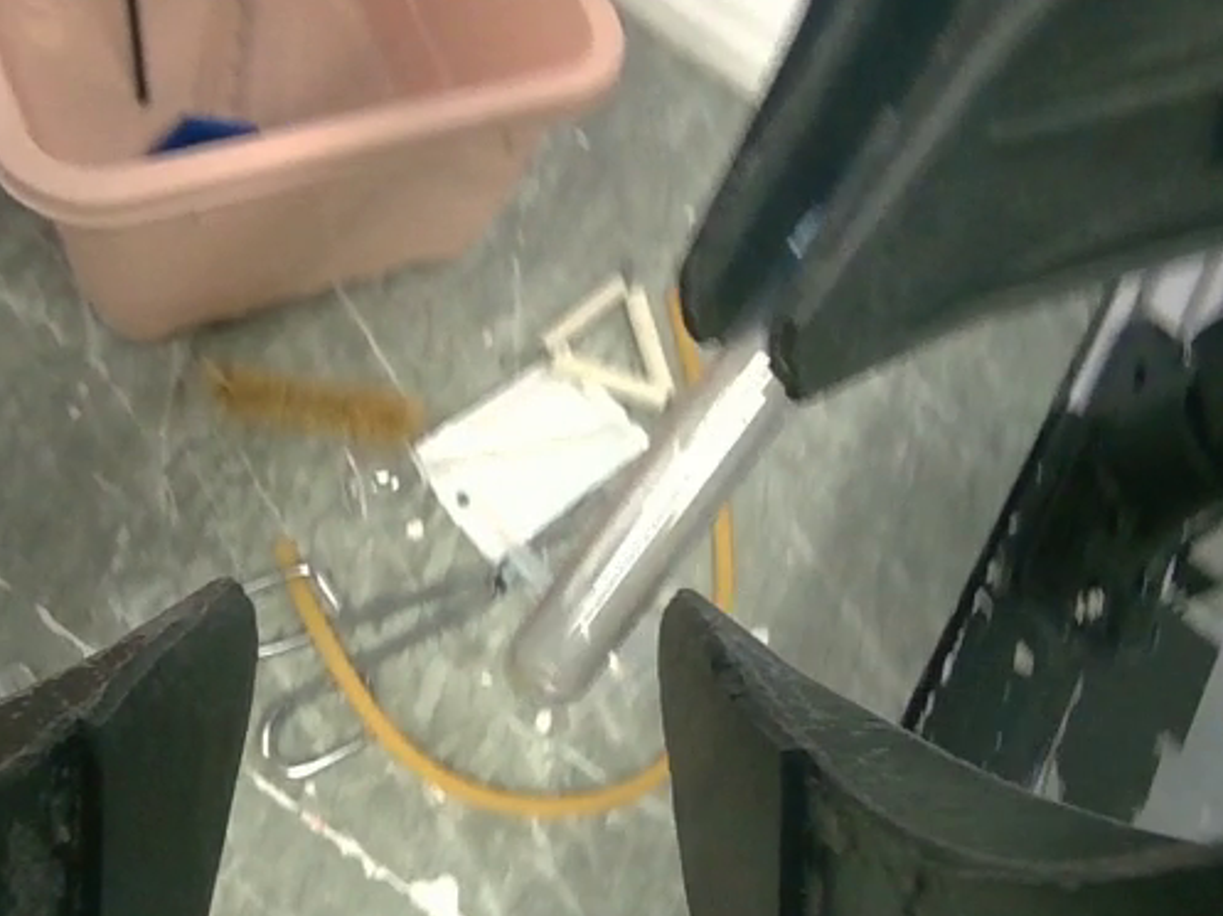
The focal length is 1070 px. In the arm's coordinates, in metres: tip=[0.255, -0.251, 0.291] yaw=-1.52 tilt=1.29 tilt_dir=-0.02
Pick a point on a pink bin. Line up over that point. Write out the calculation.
Pink bin: pixel (390, 25)
Where the gripper would land: (304, 803)
Gap right in the picture ≈ 0.009 m
Gap up in the picture ≈ 0.354 m
Picture right, in the arm's axes = (cos(yaw), sin(yaw)) = (cos(-1.52), sin(-1.52)) = (0.051, -0.999)
Picture up, in the arm's axes = (-sin(yaw), cos(yaw)) = (0.999, 0.051)
Move = gap right × picture right + gap up × picture up = 0.009 × (0.051, -0.999) + 0.354 × (0.999, 0.051) = (0.354, 0.009) m
Target = tip + move = (0.255, -0.251) + (0.354, 0.009) = (0.609, -0.242) m
Distance to move = √(0.354² + 0.009²) = 0.354 m
Lined up before the move (within 0.02 m)? 0.354 ≥ 0.02, so no
